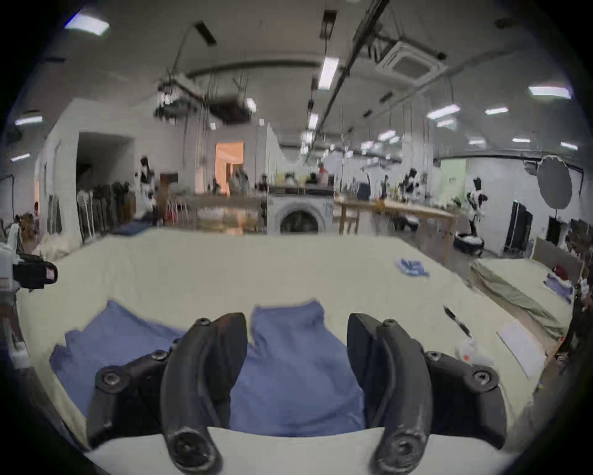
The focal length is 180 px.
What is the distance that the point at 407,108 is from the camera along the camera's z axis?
15.444ft

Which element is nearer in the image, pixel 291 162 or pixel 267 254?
pixel 267 254

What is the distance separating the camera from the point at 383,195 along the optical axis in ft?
20.44

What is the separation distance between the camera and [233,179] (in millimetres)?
1714

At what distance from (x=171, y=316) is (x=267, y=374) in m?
0.28

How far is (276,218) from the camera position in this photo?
5.189ft

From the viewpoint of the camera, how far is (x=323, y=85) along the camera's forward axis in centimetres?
326.4

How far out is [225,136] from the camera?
18.559ft

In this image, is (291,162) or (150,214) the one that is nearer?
(150,214)

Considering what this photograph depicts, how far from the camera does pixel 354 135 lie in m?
7.72

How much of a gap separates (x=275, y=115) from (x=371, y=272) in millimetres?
9197

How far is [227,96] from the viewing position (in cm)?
392.4

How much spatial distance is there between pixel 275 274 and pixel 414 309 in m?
0.47

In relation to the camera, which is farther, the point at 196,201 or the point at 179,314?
the point at 196,201

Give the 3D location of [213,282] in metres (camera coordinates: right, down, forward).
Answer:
(-0.270, 0.145, 0.519)

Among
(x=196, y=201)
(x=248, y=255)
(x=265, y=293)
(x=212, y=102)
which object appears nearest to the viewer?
(x=265, y=293)

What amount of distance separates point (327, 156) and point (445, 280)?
8592 millimetres

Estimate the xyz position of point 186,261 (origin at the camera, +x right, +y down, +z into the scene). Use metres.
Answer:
(-0.454, 0.098, 0.630)

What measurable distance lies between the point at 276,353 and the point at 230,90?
8.96 metres

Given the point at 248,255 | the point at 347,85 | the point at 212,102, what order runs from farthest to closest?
the point at 347,85, the point at 212,102, the point at 248,255

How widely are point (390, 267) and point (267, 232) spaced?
1177mm

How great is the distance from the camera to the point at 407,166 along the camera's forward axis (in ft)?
17.97

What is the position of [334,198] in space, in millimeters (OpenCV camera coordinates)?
(338, -355, 1530)
